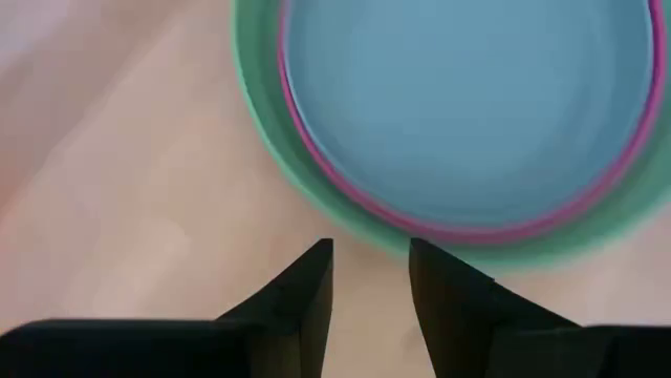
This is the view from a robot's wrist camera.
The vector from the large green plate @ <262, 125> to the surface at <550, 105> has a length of 15.4 centimeters.
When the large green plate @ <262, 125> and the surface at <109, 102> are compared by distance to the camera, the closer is the large green plate @ <262, 125>.
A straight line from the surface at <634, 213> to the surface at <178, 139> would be 24.9 centimeters long.
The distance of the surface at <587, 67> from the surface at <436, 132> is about 9.0 centimeters.
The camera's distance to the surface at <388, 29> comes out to 18.2 centimeters.
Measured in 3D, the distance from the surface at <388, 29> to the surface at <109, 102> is 17.0 centimeters.
